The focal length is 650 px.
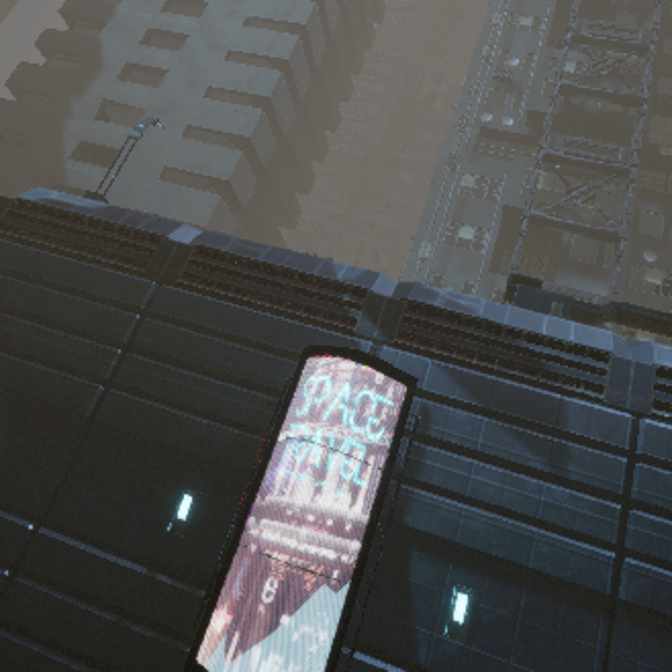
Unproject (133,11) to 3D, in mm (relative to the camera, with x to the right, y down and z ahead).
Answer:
(-13354, -21453, 40642)

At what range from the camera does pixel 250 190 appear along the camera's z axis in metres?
38.1

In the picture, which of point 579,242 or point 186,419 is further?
point 579,242

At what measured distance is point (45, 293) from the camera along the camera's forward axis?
17.7 meters

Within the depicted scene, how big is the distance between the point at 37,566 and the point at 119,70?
107 ft

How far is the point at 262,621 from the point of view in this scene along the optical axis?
14419 millimetres

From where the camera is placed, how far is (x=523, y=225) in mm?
28973

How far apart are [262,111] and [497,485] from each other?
28.3 metres

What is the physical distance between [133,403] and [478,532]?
835 centimetres

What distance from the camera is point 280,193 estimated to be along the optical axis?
42.6 metres

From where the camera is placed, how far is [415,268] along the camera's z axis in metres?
35.2

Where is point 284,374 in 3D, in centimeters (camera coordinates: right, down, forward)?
(-117, 77, 1599)

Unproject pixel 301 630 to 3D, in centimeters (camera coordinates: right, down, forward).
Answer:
(-63, 562, 1434)

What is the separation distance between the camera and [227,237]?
18436 mm

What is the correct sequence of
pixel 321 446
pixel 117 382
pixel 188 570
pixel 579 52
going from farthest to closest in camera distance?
pixel 579 52, pixel 117 382, pixel 188 570, pixel 321 446

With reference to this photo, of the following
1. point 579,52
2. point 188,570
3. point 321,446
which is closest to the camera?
point 321,446

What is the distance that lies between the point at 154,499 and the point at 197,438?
1.55m

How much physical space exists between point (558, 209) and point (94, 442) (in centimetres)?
2292

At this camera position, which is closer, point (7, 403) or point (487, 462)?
point (487, 462)

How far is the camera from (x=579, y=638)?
537 inches

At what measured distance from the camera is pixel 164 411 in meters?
16.1

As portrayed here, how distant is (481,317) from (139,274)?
9277 mm

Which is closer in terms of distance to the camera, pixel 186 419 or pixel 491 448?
pixel 491 448
